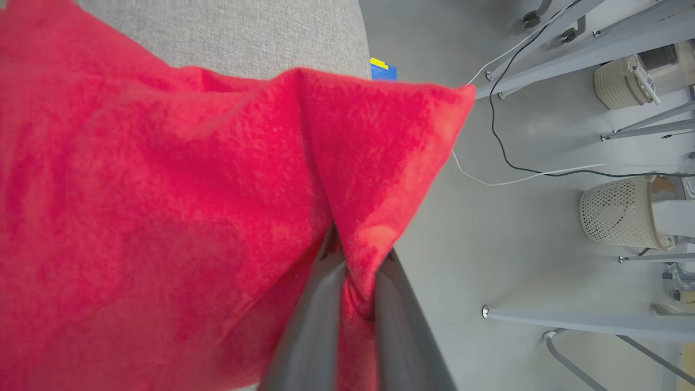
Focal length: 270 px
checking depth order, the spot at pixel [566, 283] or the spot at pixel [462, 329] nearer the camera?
spot at pixel [462, 329]

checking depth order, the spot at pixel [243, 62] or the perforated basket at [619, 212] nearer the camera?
spot at pixel [243, 62]

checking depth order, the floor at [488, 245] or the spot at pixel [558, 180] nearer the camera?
floor at [488, 245]

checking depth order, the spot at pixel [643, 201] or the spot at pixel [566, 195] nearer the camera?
spot at pixel [643, 201]

